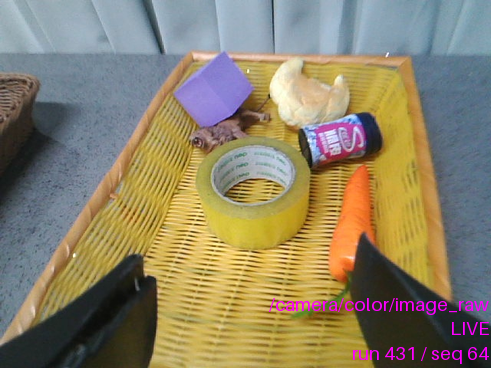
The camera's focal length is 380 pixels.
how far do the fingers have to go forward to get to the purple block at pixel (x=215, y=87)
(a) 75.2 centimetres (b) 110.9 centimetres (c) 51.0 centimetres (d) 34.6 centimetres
(d) 34.6 centimetres
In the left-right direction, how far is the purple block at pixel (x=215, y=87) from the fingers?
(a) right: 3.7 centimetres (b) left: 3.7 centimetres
(b) left: 3.7 centimetres
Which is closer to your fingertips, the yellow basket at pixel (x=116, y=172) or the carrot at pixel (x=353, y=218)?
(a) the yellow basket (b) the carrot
(b) the carrot
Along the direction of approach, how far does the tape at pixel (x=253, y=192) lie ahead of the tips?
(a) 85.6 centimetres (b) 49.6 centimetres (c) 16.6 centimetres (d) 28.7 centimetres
(d) 28.7 centimetres
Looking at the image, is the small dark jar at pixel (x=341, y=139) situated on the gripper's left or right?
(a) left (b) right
(b) right
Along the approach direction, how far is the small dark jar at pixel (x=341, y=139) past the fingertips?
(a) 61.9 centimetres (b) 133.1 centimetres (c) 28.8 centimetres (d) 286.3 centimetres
(c) 28.8 centimetres
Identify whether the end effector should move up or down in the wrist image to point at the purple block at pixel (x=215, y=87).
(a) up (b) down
(a) up
